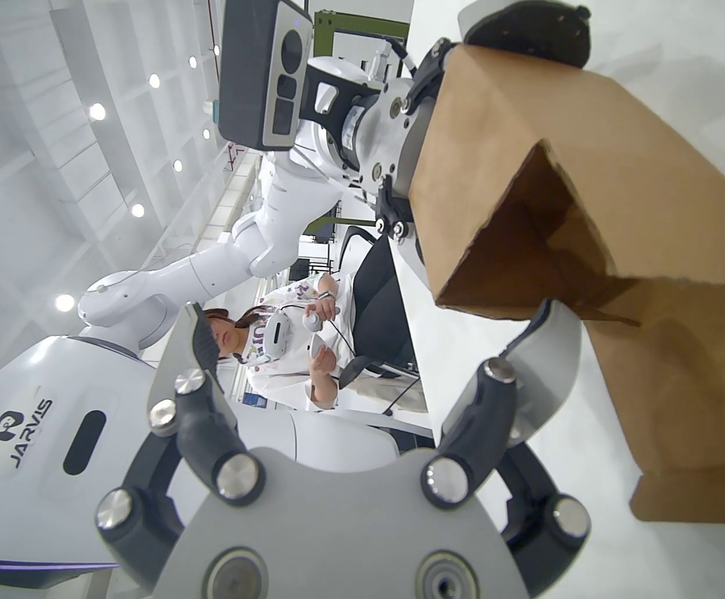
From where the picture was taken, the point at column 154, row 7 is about 360.2 cm away.
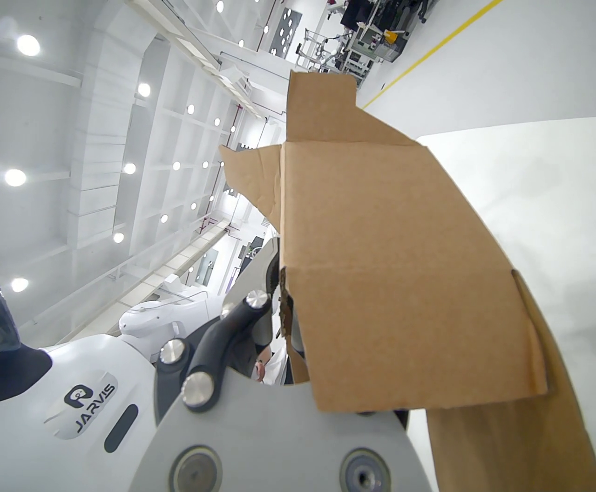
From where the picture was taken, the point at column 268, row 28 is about 552.5 cm away.
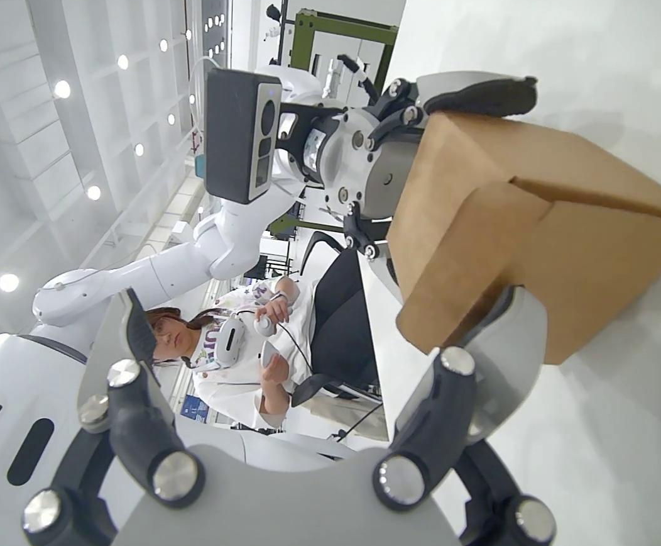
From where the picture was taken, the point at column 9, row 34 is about 278.5 cm away.
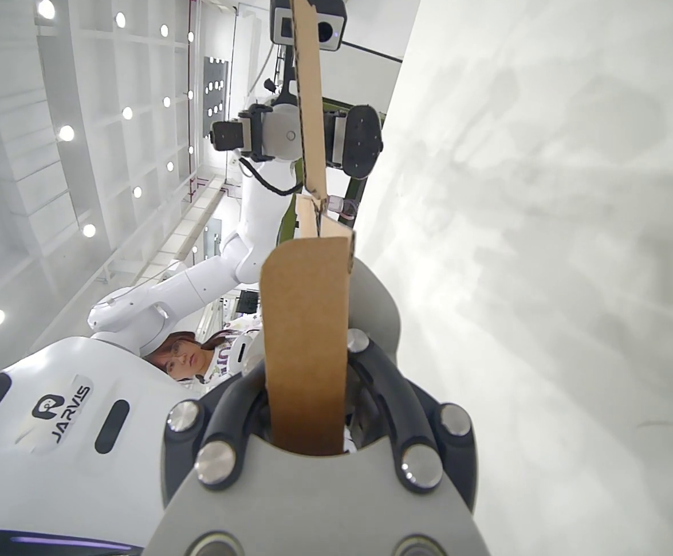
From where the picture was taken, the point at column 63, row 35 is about 304.6 cm away.
